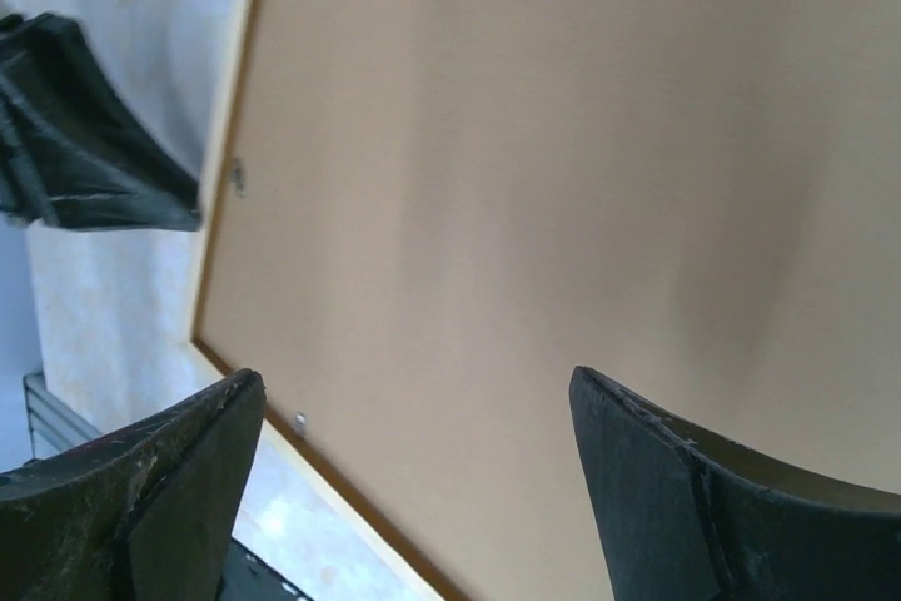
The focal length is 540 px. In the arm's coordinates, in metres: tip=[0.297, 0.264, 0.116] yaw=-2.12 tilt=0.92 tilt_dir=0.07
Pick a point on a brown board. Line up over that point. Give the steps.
Brown board: at (631, 188)
Going straight down, the gripper lands at: (559, 325)
Gap right in the image: about 0.026 m
Gap up in the image: about 0.055 m
Image right, in the arm's axes = (cos(yaw), sin(yaw)) = (cos(-2.12), sin(-2.12)) = (-0.522, -0.853)
Image up, in the arm's axes = (-sin(yaw), cos(yaw)) = (0.853, -0.522)
Move = gap right * image right + gap up * image up = 0.026 * (-0.522, -0.853) + 0.055 * (0.853, -0.522) = (0.033, -0.051) m
Goal = tip + move = (0.297, 0.264) + (0.033, -0.051) = (0.330, 0.213) m
Distance to move = sqrt(0.033^2 + (-0.051)^2) = 0.061 m
Lined up before moving (within 0.02 m)? 0.061 >= 0.02, so no
